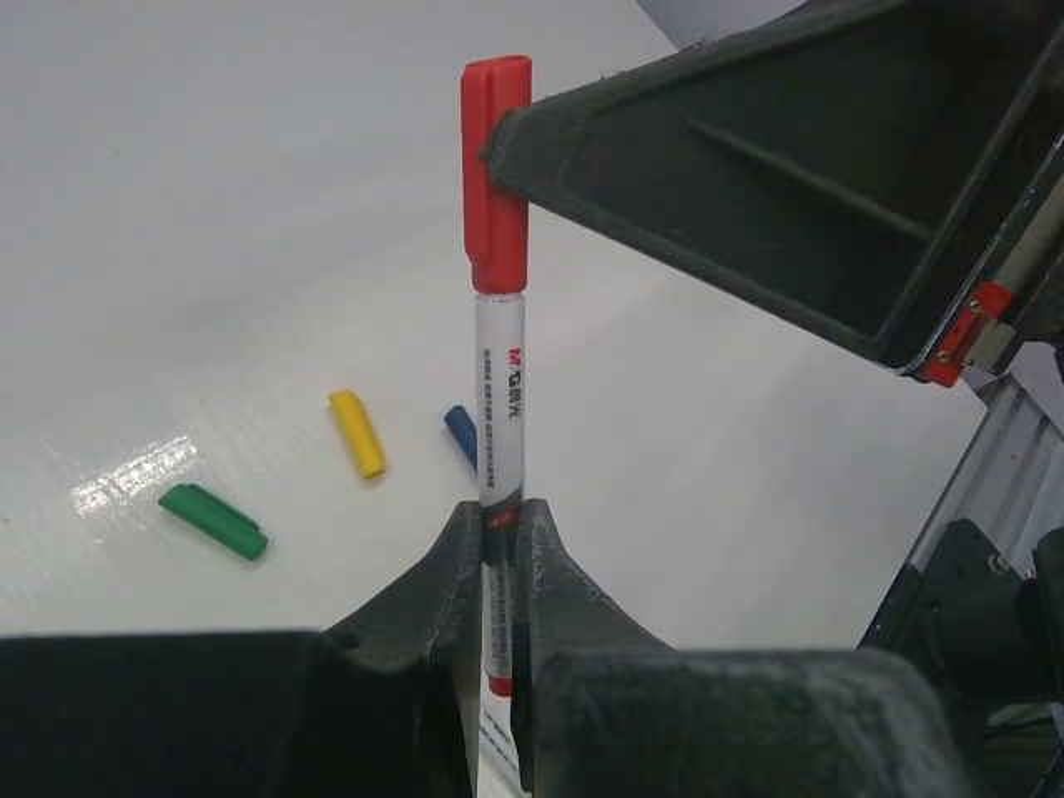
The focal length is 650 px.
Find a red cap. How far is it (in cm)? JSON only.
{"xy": [496, 83], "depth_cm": 9.6}
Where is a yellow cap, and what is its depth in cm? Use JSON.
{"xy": [353, 416], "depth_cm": 29.2}
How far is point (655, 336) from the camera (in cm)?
41.0
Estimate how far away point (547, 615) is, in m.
0.084
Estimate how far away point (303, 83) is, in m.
0.374
